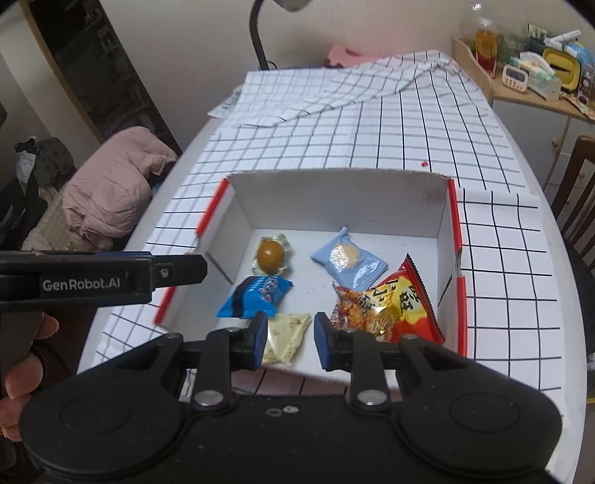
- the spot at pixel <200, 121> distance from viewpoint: 43.7 in.
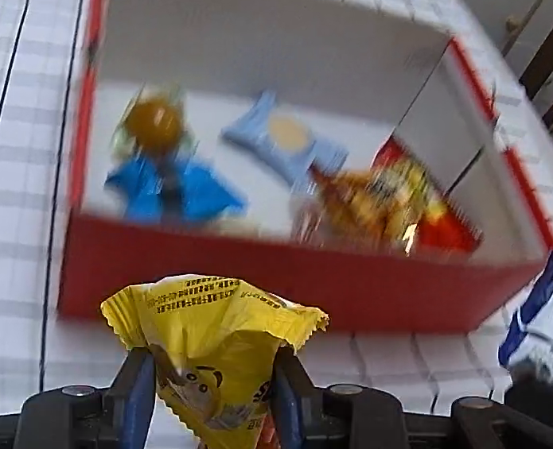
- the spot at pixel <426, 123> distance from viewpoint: 18.8 in.
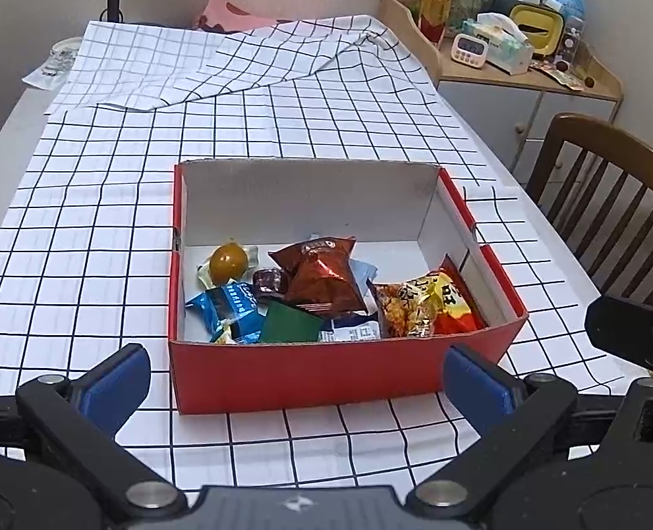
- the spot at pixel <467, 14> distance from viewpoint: 42.3 in.
